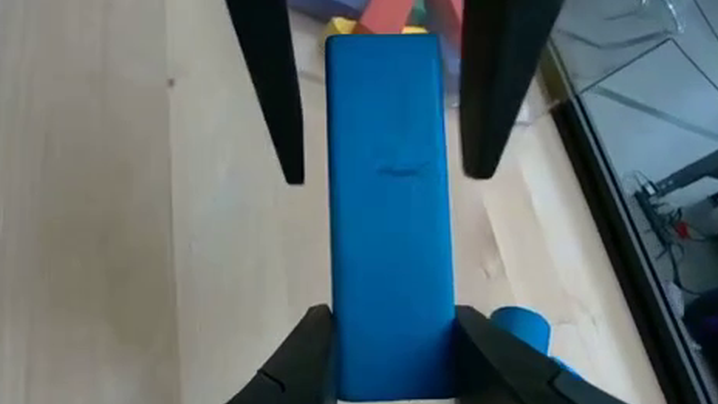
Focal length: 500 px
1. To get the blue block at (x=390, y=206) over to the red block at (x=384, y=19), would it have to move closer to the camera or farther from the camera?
farther
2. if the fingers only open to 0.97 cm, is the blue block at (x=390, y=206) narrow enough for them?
no
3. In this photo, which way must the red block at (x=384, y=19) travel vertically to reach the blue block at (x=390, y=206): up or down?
down
